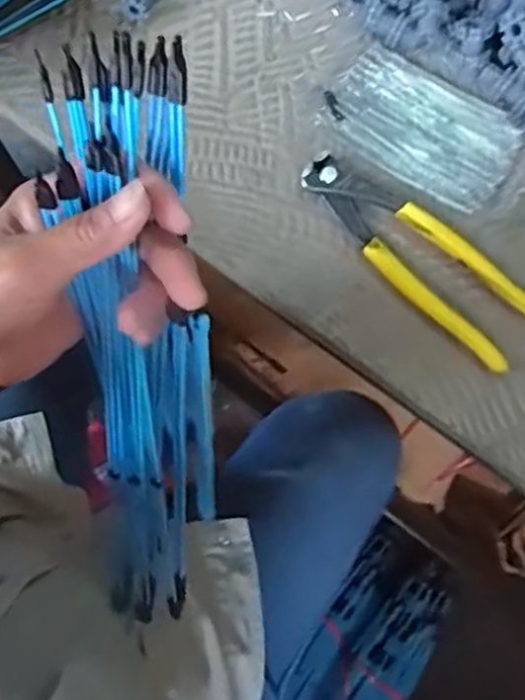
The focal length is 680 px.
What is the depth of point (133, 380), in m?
0.321
